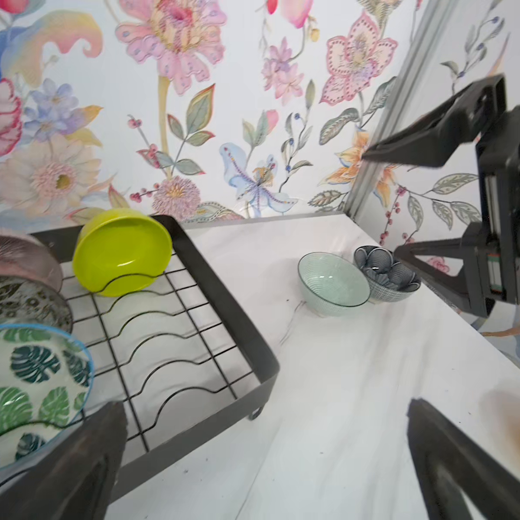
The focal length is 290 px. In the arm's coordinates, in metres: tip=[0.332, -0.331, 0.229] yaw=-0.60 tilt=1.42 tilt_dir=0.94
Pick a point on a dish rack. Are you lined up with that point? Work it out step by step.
Dish rack: pixel (183, 356)
Going straight down, the gripper lands: below the picture
Offset right in the picture ≈ -0.046 m
Offset up in the picture ≈ 0.158 m
Picture right, in the arm's axes = (cos(yaw), sin(yaw)) = (cos(-0.60), sin(-0.60)) = (0.825, -0.565)
Picture up, in the arm's axes = (-sin(yaw), cos(yaw)) = (0.565, 0.825)
Move = offset right * picture right + offset up * picture up = -0.046 * (0.825, -0.565) + 0.158 * (0.565, 0.825) = (0.051, 0.156) m
New position = tip + move = (0.332, -0.331) + (0.051, 0.156) = (0.383, -0.175) m
Length of the move = sqrt(0.051^2 + 0.156^2) = 0.164 m
Lined up (within 0.02 m)? 0.164 >= 0.02, so no
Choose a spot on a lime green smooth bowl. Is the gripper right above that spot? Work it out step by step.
Lime green smooth bowl: pixel (122, 244)
Going straight down, the gripper lands: below the picture
Offset right in the picture ≈ -0.155 m
Offset up in the picture ≈ 0.277 m
Picture right, in the arm's axes = (cos(yaw), sin(yaw)) = (cos(-0.60), sin(-0.60)) = (0.825, -0.565)
Picture up, in the arm's axes = (-sin(yaw), cos(yaw)) = (0.565, 0.825)
Move = offset right * picture right + offset up * picture up = -0.155 * (0.825, -0.565) + 0.277 * (0.565, 0.825) = (0.029, 0.316) m
New position = tip + move = (0.332, -0.331) + (0.029, 0.316) = (0.361, -0.015) m
Length of the move = sqrt(0.029^2 + 0.316^2) = 0.317 m
Lined up (within 0.02 m)? 0.317 >= 0.02, so no
